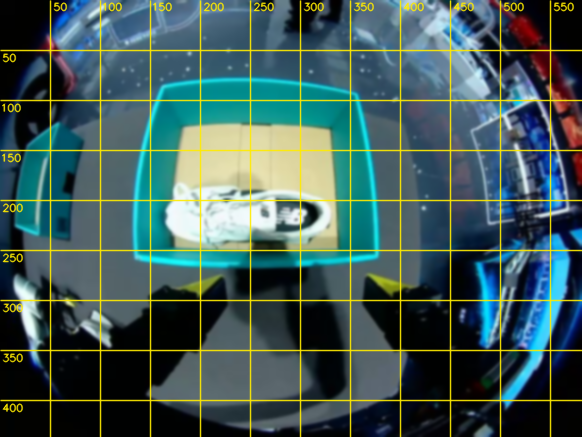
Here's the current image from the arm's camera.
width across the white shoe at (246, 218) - 7.5 cm.
